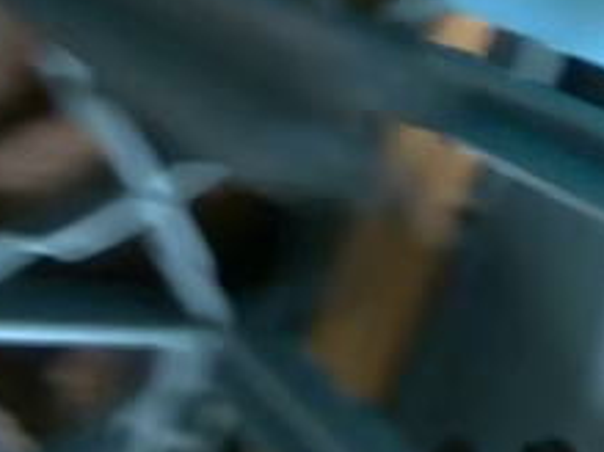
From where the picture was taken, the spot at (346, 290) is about 0.152 meters away.
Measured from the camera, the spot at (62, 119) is 0.134 meters away.
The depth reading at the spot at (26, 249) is 0.134 meters.
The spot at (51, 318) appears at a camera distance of 0.138 meters.
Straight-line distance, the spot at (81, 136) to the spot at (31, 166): 0.008 meters.
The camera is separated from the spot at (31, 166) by 0.134 meters.
